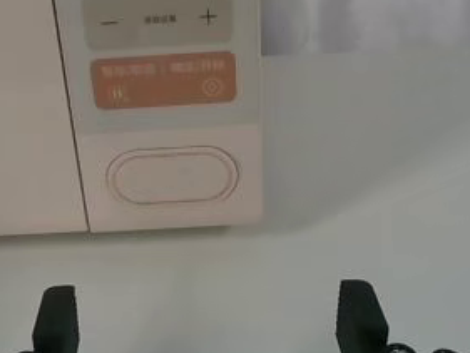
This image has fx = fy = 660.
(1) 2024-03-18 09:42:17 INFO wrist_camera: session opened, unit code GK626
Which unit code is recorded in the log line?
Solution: The unit code is GK626.
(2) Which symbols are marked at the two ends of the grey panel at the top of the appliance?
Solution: A minus sign is marked on the left and a plus sign on the right.
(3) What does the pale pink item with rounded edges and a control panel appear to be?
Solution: It appears to be a microwave oven.
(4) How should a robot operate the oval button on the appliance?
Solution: It should press gently and squarely on the centre of the button.
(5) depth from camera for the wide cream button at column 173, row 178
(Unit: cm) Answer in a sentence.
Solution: I'd estimate 29.3 centimetres.
